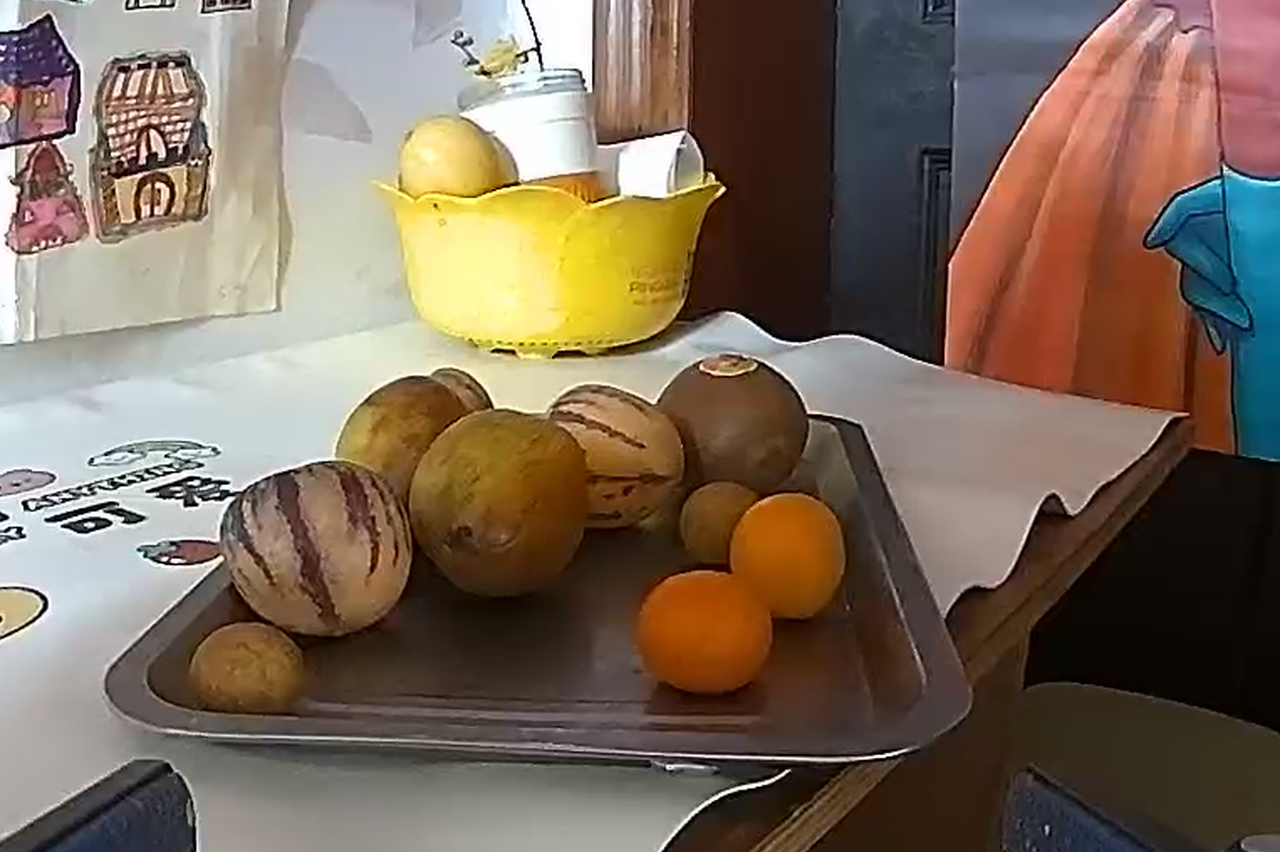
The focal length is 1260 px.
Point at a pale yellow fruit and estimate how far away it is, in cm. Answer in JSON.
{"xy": [455, 158], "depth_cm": 67.4}
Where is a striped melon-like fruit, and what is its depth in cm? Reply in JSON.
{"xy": [317, 552], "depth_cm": 32.7}
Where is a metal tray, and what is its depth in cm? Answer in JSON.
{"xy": [896, 641], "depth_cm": 30.9}
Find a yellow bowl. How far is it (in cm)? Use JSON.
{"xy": [544, 272], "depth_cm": 69.3}
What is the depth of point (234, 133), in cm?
69.5
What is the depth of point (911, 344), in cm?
100.5
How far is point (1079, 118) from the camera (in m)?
0.881
